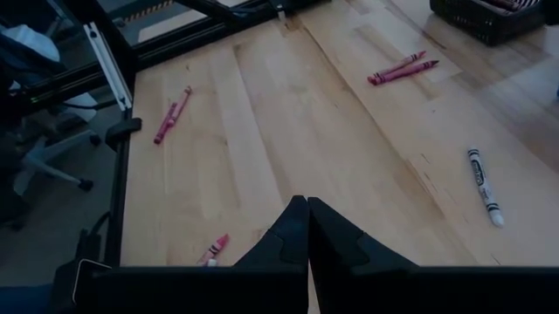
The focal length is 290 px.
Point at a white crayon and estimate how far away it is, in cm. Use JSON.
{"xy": [493, 209], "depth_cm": 25.2}
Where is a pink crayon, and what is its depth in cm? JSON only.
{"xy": [218, 245], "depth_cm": 29.6}
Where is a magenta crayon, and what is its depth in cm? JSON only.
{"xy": [420, 55], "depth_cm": 39.4}
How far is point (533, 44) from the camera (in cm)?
36.2
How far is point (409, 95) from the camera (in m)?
0.360
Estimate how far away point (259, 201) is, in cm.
32.1
